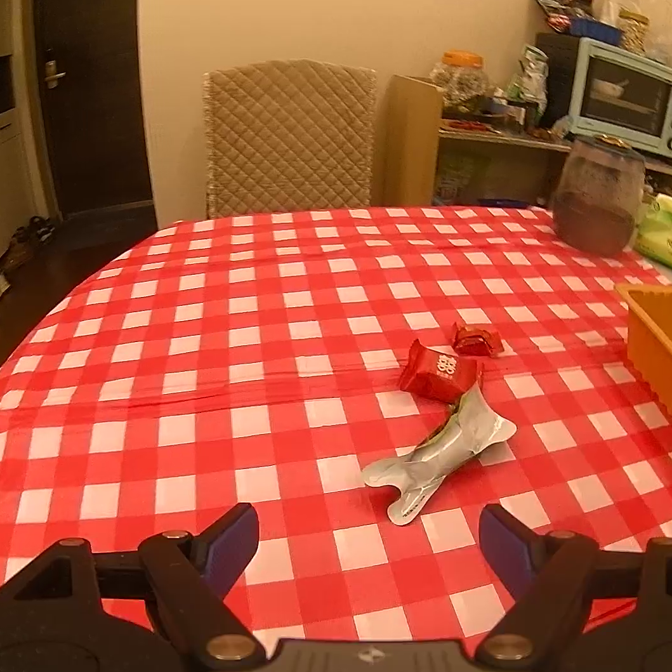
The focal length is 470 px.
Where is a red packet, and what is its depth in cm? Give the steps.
Location: (440, 370)
Opposite edges: (406, 364), (473, 386)
Apparent size = √((473 - 406)² + (386 - 364)²) = 71 px
Physical size ≈ 5.5 cm
Distance from the camera = focal length × physical size / apparent size = 470 × 5.5 / 71 = 36.4 cm
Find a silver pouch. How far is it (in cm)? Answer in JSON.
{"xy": [440, 456], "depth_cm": 29.3}
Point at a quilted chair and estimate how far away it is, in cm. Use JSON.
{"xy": [286, 136], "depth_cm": 104.0}
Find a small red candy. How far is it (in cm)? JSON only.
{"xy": [475, 338], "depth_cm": 40.1}
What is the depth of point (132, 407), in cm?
33.5
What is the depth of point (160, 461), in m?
0.303
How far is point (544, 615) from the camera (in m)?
0.067
